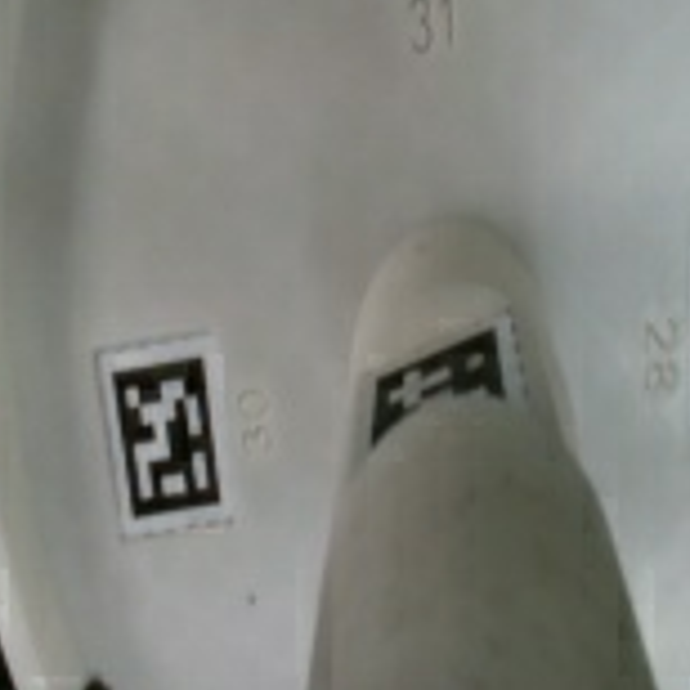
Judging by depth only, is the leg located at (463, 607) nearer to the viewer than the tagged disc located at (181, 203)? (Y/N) Y.
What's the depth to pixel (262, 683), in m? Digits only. 0.169
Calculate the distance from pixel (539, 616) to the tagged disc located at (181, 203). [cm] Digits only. 10.2
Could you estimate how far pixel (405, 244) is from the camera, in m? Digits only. 0.145
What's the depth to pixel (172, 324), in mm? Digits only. 154
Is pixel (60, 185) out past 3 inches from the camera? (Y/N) Y.
